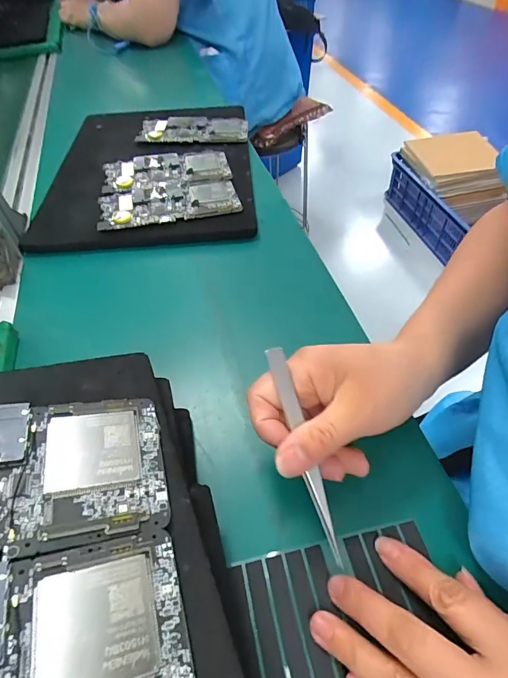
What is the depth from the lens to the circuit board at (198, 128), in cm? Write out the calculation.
Edges: (141, 130), (248, 130)
Actual size parallel to the image plane ≈ 15.2 cm
Size in pixels = 248 - 141 = 107 px
Focal length ≈ 400 px
Depth = focal length · actual size / size in pixels = 400 · 15.2 / 107 = 56.8 cm
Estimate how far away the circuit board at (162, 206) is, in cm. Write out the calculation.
Edges: (99, 215), (239, 198)
Actual size parallel to the image plane ≈ 16.1 cm
Size in pixels = √((239 - 99)² + (215 - 198)²) = 141 px
Depth = focal length · actual size / size in pixels = 400 · 16.1 / 141 = 45.7 cm
